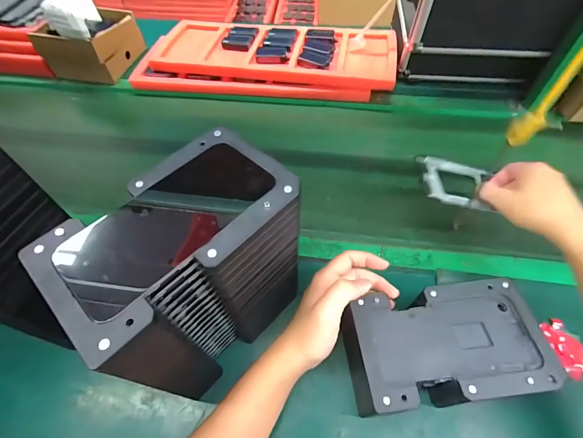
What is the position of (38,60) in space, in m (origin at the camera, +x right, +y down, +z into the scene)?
(-0.647, -0.405, 0.772)

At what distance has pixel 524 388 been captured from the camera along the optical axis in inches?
11.64

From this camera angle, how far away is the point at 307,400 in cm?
36.3

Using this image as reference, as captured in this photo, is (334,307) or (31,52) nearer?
(334,307)

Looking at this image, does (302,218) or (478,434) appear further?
(302,218)

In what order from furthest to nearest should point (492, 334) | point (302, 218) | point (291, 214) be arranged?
point (302, 218)
point (492, 334)
point (291, 214)

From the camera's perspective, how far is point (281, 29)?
0.761 meters

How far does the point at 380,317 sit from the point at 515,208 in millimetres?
203

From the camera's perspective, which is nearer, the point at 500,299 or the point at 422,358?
the point at 422,358

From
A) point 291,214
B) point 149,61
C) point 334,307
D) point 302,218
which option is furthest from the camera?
point 149,61

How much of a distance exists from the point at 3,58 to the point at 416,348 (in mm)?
1150

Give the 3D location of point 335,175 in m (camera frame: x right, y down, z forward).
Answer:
(0.078, -0.077, 0.542)

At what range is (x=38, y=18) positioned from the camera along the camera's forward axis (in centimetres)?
79.5

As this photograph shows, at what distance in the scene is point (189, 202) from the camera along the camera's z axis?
49.2cm

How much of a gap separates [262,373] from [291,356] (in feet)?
0.107

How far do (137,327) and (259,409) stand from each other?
6.28 inches

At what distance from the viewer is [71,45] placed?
27.39 inches

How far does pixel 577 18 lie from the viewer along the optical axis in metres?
0.543

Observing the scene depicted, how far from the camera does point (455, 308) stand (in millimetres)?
344

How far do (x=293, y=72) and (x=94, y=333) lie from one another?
65.1 cm

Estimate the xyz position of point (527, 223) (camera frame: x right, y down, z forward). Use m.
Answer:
(0.266, 0.005, 0.354)

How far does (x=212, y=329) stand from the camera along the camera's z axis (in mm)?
327

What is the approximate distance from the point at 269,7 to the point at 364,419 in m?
1.888
